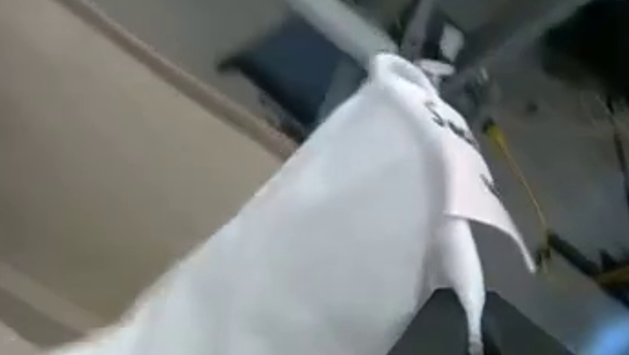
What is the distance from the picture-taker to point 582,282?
8.801ft

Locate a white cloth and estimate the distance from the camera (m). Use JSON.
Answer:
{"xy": [324, 236], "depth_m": 0.141}

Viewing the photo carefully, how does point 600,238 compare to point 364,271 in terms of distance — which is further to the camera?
point 600,238

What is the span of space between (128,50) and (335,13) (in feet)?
2.534

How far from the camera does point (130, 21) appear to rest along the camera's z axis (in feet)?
7.187

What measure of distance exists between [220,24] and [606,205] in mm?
2424

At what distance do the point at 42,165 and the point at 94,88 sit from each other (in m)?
0.065

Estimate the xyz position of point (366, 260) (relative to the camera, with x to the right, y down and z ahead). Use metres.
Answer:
(0.012, 0.018, 0.129)

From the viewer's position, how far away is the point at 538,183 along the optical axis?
3.055 metres

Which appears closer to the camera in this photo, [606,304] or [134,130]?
[134,130]

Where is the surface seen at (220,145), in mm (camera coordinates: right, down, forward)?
(-46, -16, 316)

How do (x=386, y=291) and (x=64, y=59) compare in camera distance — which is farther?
(x=64, y=59)

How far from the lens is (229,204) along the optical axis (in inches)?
12.92

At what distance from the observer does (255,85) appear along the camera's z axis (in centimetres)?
129.2

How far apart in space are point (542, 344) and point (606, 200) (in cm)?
377.5

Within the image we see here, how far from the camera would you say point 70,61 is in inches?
11.96

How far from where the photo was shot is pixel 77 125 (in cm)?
32.3

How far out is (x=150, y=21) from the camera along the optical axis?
2.239 m
